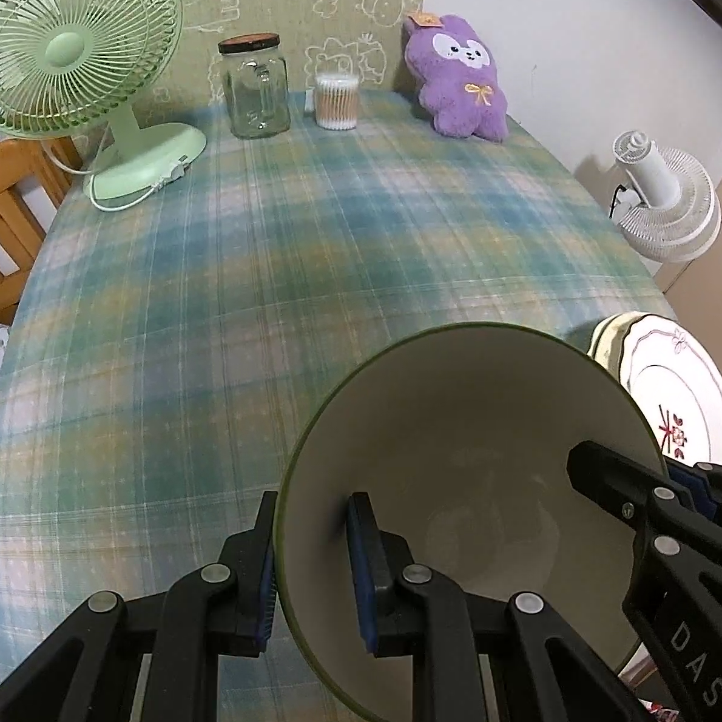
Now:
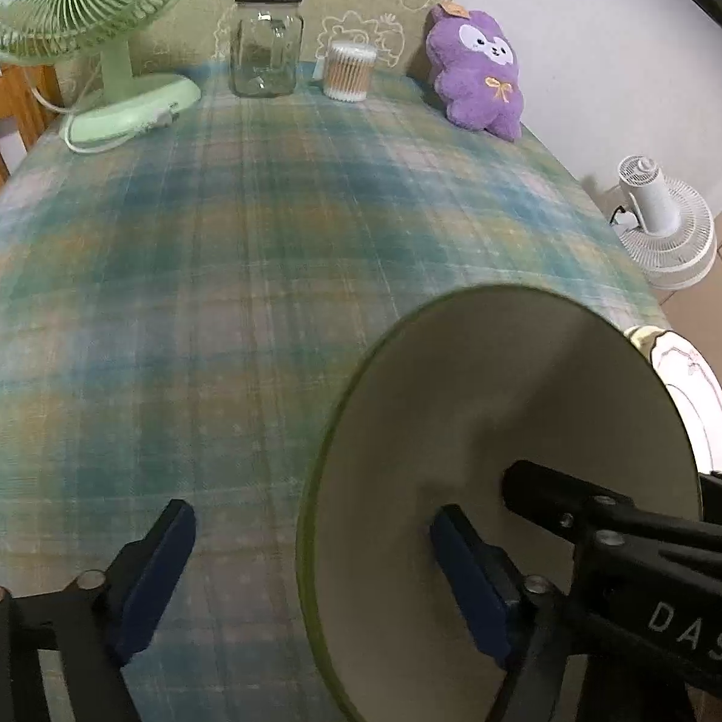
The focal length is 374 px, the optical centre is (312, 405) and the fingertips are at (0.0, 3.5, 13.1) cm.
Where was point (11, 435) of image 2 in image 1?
[87, 458]
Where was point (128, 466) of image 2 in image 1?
[184, 475]
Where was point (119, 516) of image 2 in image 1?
[180, 513]
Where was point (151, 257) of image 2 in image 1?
[184, 307]
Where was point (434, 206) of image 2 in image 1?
[422, 228]
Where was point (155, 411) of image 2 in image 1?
[201, 431]
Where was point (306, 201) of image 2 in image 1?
[309, 242]
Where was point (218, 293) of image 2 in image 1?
[242, 333]
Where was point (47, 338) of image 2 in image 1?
[108, 381]
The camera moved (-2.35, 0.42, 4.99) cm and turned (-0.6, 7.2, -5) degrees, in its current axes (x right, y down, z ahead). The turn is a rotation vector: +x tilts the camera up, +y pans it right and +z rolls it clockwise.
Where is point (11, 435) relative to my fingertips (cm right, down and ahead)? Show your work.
Same point in image 1: (87, 458)
Lens distortion: too large to triangulate
Depth by eye ≈ 15.2 cm
Right of the camera ≈ -16.2 cm
Down from the camera ≈ 1.6 cm
From the fingertips = (right, down, depth) − fingertips = (-16.2, 1.6, 15.2) − (0.0, 3.5, 13.1) = (-16.2, -1.9, 2.1) cm
Would the fingertips close on that exact spot? no
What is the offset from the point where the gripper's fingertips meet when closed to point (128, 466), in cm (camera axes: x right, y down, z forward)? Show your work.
Same point in image 1: (184, 475)
Lens distortion: too large to triangulate
Depth by eye ≈ 15.7 cm
Right of the camera ≈ -8.6 cm
Down from the camera ≈ 2.9 cm
From the fingertips = (right, down, depth) − fingertips = (-8.6, 2.9, 15.7) − (0.0, 3.5, 13.1) = (-8.6, -0.6, 2.6) cm
Would the fingertips close on that exact spot? no
